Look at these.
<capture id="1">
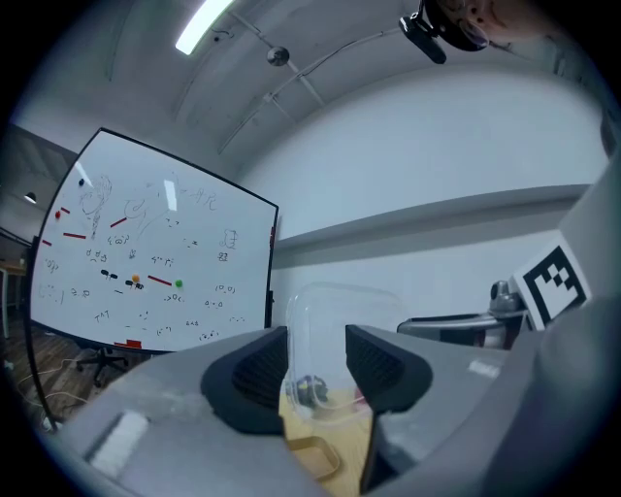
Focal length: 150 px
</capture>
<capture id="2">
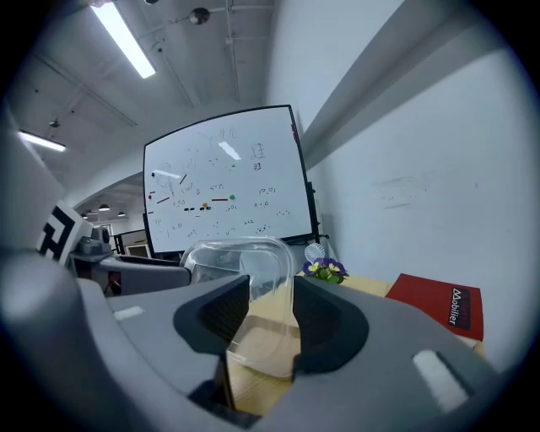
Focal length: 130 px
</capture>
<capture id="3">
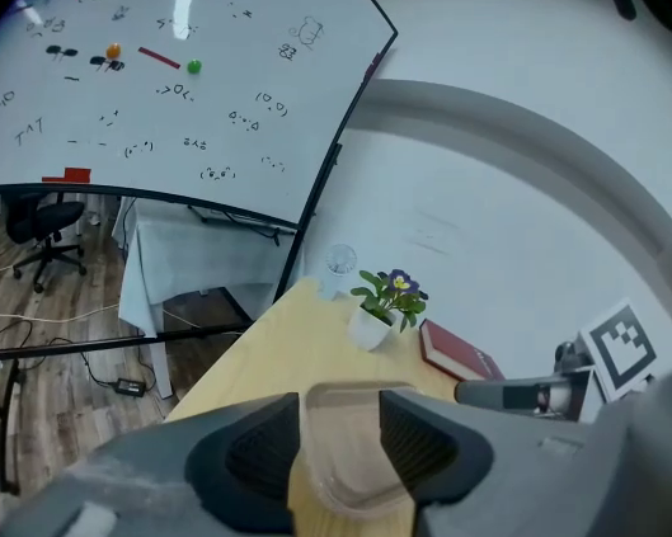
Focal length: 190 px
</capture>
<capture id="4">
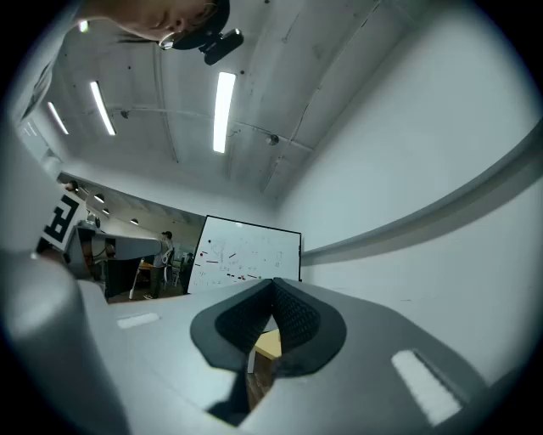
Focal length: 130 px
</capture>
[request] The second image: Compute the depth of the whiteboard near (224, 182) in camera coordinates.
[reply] It's 72.0 centimeters away.
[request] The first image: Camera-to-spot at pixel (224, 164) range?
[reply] Close to 190.0 centimeters.
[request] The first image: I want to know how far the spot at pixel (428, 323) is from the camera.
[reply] About 11.5 centimeters.
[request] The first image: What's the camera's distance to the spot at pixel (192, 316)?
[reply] It's roughly 47.6 centimeters from the lens.
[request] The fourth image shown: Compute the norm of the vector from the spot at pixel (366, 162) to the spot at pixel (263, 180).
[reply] Roughly 242.4 centimeters in a straight line.
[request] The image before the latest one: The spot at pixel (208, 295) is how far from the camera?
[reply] That's 134.6 centimeters.
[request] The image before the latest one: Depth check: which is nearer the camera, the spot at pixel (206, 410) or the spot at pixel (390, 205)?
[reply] Looks like the spot at pixel (206, 410).
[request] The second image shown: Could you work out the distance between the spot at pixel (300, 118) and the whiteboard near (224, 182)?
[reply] The distance is about 64.8 centimeters.
